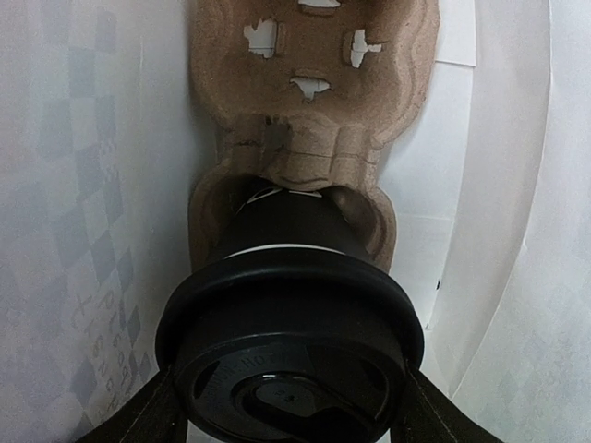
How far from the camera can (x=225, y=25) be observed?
12.8 cm

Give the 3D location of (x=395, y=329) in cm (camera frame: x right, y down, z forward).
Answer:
(3.1, 3.1, 8.4)

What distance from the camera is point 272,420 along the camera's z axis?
0.265 feet

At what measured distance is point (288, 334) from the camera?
0.068 metres

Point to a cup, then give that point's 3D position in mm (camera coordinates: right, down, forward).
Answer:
[290,235], at (1, 4, 102)

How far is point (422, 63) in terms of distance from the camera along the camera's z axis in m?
0.130

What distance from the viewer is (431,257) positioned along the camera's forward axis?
0.661 ft

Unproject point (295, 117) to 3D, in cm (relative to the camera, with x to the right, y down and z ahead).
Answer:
(0.3, -4.6, 13.4)

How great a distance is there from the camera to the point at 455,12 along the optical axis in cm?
13.8

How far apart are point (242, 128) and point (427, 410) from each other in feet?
0.418

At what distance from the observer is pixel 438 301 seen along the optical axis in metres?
0.207

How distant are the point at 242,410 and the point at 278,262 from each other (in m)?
0.045

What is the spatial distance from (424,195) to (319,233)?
11.1 centimetres

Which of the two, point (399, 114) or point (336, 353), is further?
point (399, 114)

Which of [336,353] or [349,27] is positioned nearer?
[336,353]

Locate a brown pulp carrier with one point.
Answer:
(309, 101)

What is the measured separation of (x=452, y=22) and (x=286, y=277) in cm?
17.3

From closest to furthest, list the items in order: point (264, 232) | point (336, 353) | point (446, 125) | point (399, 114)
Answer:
1. point (336, 353)
2. point (264, 232)
3. point (399, 114)
4. point (446, 125)

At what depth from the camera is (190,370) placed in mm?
73
